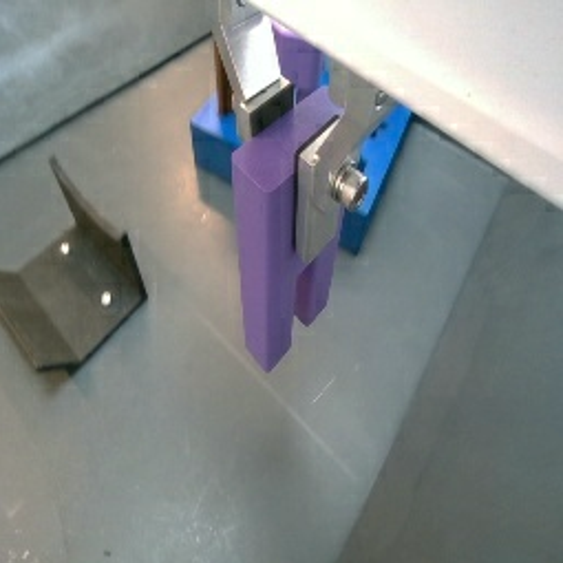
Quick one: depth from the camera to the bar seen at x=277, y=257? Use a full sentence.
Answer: Relative to the camera, the bar seen at x=277, y=257 sits at a depth of 14.2 centimeters.
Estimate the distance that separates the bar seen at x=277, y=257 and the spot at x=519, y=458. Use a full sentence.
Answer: distance from the bar seen at x=277, y=257 to the spot at x=519, y=458 is roughly 19.6 centimeters
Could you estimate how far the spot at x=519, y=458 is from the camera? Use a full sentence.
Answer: The camera is separated from the spot at x=519, y=458 by 22.1 centimeters.
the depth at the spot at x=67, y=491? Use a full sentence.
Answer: From where the picture was taken, the spot at x=67, y=491 is about 26.6 centimeters away.
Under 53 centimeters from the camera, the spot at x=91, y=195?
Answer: Yes.
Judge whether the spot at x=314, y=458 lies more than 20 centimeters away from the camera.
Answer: Yes.
